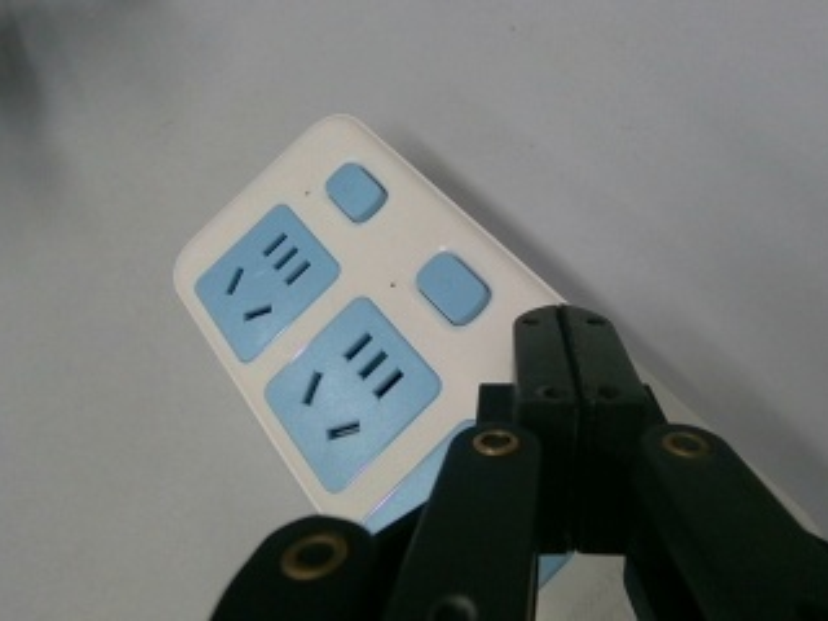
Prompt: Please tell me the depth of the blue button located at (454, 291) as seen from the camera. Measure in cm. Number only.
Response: 12.7

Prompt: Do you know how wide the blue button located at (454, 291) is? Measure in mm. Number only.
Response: 11

